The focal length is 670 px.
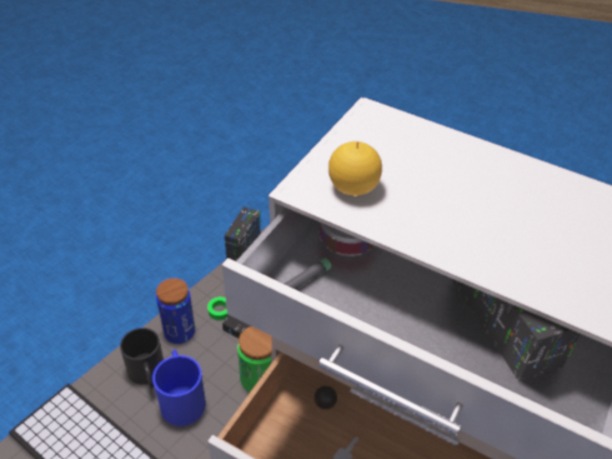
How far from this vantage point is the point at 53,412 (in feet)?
4.06

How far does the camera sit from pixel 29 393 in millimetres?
2110

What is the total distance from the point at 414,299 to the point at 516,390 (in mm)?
177

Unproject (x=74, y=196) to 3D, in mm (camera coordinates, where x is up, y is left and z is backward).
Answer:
(130, 930, -2741)

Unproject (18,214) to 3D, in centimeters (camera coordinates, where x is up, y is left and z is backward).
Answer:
(5.8, 112.0, -266.2)

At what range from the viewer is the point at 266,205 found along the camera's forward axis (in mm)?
2737

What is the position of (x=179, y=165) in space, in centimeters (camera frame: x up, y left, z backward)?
(27.2, 54.0, -289.7)

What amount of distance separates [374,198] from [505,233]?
17.4 cm

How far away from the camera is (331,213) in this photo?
0.86 metres

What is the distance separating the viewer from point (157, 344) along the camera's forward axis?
4.147 feet

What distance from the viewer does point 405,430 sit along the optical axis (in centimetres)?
111.4

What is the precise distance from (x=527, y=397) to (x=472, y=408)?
11.0 centimetres

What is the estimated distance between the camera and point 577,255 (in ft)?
2.69

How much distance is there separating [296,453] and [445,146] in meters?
0.54

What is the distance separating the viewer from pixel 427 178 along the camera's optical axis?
3.002 ft

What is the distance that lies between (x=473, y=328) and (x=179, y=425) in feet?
2.07

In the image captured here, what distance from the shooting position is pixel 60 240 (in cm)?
257.0
